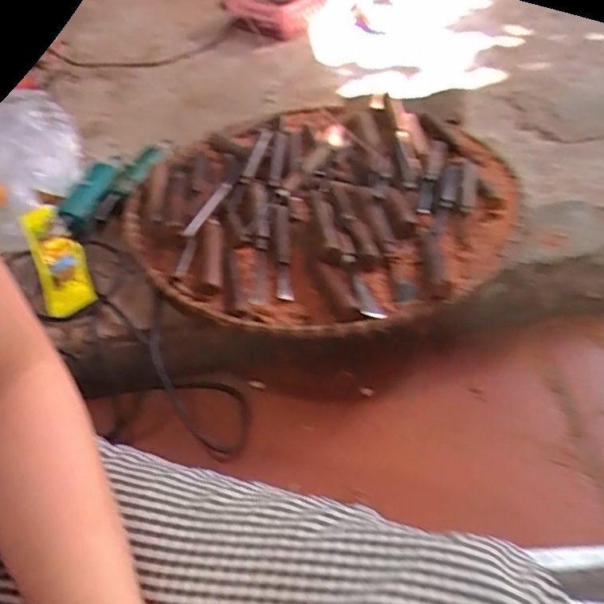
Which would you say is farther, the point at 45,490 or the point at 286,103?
the point at 286,103

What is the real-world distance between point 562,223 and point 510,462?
1.049ft

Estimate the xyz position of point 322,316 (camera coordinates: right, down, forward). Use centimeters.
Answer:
(2.2, 1.6, 61.0)

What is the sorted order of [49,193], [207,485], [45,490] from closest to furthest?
[45,490]
[207,485]
[49,193]

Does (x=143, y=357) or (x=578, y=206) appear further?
(x=578, y=206)

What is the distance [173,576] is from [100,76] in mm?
1101

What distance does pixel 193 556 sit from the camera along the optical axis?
0.345m

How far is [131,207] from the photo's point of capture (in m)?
0.757

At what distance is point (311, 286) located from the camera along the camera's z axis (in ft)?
2.105

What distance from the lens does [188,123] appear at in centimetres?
107.6

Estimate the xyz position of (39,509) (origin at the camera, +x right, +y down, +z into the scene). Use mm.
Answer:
(-150, 118, 318)

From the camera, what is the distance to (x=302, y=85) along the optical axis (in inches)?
41.17

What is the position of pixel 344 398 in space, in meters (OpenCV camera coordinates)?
(0.050, 0.115, 0.661)

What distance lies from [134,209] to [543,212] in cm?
54.1

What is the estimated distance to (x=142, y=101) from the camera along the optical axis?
1.151 metres

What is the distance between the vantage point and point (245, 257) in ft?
2.197

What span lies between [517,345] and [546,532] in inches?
9.16

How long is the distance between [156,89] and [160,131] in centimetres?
21.0

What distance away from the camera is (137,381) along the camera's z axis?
65.7cm

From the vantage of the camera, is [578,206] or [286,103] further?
[286,103]

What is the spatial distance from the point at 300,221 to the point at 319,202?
0.122 feet

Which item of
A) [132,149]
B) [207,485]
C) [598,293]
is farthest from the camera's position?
[132,149]

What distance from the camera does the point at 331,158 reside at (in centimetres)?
78.1
